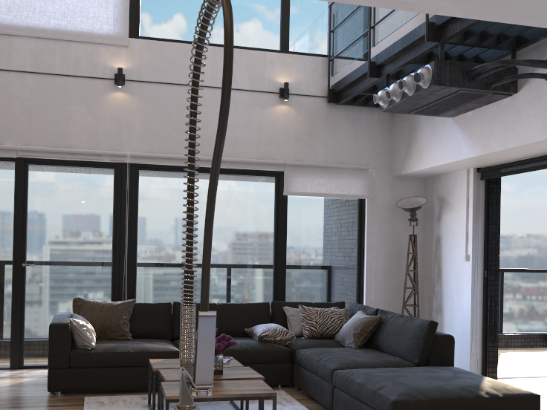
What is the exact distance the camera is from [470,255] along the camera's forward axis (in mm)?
6461

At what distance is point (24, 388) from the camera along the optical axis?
539 cm

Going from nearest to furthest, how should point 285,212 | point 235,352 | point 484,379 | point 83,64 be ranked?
point 484,379, point 235,352, point 83,64, point 285,212

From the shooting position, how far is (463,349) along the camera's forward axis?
6.49 metres

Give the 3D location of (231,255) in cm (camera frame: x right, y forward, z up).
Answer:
(-44, 691, -53)

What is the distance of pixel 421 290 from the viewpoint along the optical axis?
7364mm

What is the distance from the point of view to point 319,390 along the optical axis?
4962 millimetres

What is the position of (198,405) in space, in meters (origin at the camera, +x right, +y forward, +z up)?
(-0.57, 4.93, -1.52)

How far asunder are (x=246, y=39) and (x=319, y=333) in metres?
3.19

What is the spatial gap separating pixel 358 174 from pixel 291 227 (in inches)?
37.0

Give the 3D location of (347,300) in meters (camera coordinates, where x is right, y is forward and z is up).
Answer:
(0.81, 7.22, -1.05)

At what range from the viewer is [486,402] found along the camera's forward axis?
3905 mm

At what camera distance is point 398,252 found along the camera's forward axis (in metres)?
7.32

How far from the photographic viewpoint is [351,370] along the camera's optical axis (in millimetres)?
4633

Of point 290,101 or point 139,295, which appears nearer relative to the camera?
point 139,295

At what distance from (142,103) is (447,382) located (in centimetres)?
412

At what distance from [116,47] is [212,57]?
97 cm

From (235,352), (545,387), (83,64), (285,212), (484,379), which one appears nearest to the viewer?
(484,379)

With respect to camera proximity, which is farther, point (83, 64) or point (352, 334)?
point (83, 64)

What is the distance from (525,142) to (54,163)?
431 centimetres

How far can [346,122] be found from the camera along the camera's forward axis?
7253mm

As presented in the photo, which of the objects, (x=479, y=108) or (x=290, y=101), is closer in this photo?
(x=479, y=108)

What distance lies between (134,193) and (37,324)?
1598 millimetres
